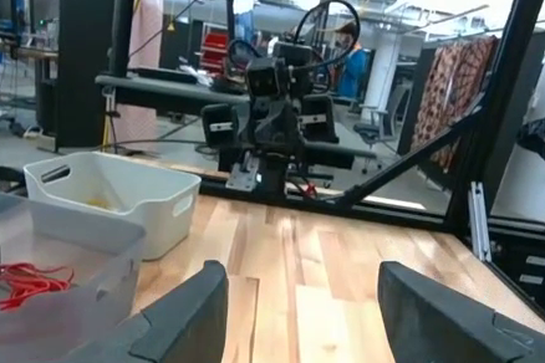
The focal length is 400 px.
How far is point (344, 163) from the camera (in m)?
1.14
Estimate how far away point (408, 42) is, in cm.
495.6
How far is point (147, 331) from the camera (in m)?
0.07
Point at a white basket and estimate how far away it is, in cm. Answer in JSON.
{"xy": [79, 180], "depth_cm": 58.9}
